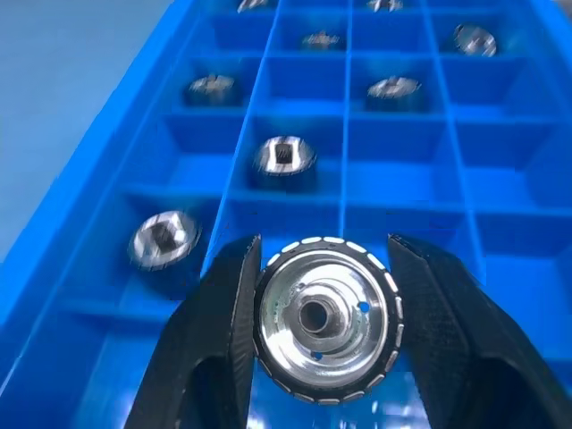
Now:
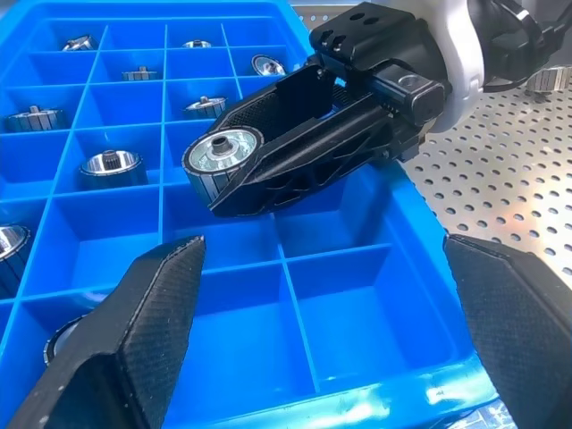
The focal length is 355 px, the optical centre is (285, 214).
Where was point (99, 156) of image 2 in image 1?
[272, 147]
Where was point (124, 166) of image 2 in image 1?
[296, 164]
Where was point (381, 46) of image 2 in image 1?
out of view
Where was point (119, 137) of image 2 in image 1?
[295, 124]
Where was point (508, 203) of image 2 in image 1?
out of view
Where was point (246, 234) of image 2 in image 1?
hidden
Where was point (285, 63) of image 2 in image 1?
[498, 37]
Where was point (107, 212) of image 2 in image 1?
[277, 217]
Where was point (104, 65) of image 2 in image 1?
[281, 31]
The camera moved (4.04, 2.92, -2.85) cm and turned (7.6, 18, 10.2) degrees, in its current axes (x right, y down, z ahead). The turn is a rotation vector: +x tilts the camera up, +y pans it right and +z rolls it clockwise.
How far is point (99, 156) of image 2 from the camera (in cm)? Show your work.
Same point in image 1: (272, 147)
Lens distortion: small
With the camera's turn undone = (272, 147) rotated by (-7.6, -18, -10.2) degrees = (148, 206)
Shift in y = 206 - 156 = 50 px
Pixels from centre = 206 - 214 = -8 px
Depth = (focal length × move down - pixels from centre × move ahead) / shift = (355 × 2.92 - (-8) × (-2.85)) / 50 = (1036.6 - 22.8) / 50 = 1013.8 / 50 = 20.3 cm
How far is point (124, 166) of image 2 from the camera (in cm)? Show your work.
Same point in image 1: (296, 164)
Lens distortion: small
With the camera's turn undone = (296, 164) rotated by (-7.6, -18, -10.2) degrees = (177, 219)
Shift in x = 177 - 124 = 53 px
Pixels from centre = 177 - 285 = -108 px
Depth = (focal length × move right - pixels from centre × move ahead) / shift = (355 × 4.04 - (-108) × (-2.85)) / 53 = (1434.2 - 307.8) / 53 = 1126.4 / 53 = 21.3 cm
